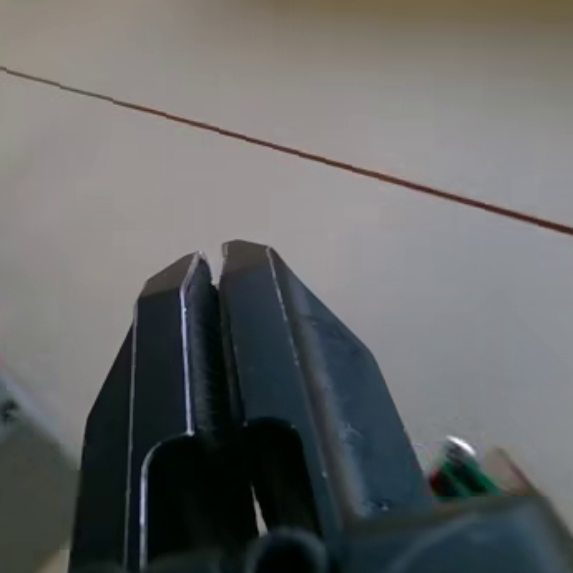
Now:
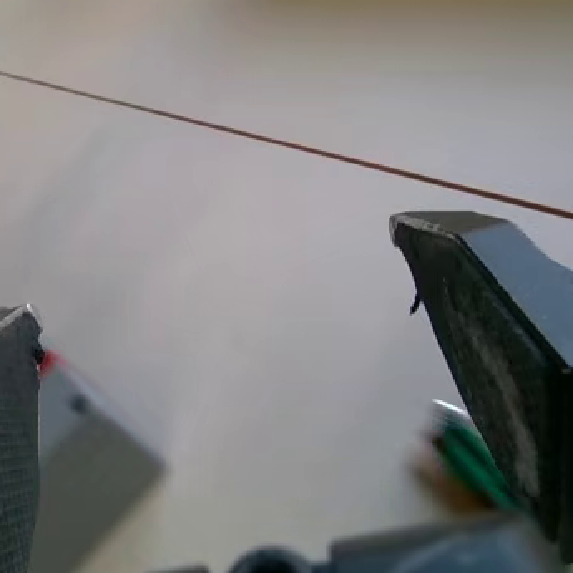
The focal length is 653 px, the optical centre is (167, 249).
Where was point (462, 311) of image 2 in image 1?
on the gripper
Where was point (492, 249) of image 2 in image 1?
on the gripper
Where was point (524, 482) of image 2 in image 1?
on the gripper
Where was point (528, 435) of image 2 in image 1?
on the gripper
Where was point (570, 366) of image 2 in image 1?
on the gripper
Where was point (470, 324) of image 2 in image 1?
on the gripper
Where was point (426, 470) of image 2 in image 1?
out of view
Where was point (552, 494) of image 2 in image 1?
on the gripper
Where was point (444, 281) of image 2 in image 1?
on the gripper
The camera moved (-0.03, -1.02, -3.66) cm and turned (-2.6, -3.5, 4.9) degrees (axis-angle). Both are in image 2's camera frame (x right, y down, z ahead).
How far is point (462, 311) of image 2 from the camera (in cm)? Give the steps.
Match in image 1: it moves with the camera, so can't triangulate
Estimated depth ≈ 8.1 cm
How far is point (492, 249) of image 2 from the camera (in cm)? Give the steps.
Match in image 1: it moves with the camera, so can't triangulate
Estimated depth ≈ 7.5 cm
